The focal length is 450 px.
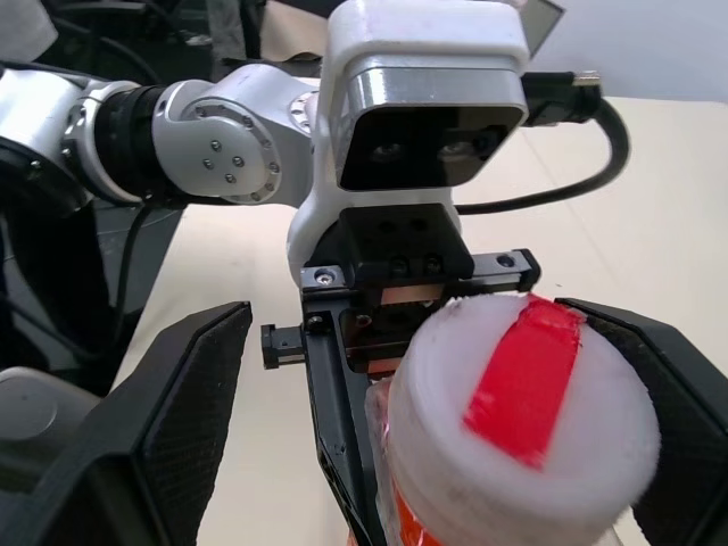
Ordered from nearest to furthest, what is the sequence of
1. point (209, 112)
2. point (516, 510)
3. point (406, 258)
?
point (516, 510) → point (406, 258) → point (209, 112)

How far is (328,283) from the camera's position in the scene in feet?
0.419

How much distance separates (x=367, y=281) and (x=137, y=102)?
17.3 cm

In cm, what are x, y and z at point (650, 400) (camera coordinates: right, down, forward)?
(4.5, 1.9, 6.8)

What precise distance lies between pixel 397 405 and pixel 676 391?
4.1 centimetres

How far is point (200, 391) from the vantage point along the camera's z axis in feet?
0.240

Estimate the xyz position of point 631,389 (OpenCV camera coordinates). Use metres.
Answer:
(0.042, 0.018, 0.069)

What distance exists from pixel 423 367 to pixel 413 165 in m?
0.064

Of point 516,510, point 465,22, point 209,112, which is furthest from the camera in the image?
point 209,112

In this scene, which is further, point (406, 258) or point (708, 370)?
point (406, 258)

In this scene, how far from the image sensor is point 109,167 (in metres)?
0.234

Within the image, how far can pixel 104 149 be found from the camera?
0.230 m

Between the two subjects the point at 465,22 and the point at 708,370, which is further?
the point at 465,22

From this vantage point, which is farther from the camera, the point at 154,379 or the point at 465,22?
the point at 465,22

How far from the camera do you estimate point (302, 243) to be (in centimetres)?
15.2

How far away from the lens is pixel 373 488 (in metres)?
0.095

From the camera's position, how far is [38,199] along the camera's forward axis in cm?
23.8

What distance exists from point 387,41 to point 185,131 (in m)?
0.148

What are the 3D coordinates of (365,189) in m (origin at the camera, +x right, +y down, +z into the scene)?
(0.002, -0.024, 0.128)

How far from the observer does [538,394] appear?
0.068 m

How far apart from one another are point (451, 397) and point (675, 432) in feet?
0.108

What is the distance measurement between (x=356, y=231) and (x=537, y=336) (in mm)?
67

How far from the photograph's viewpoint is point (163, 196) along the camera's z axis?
248 millimetres
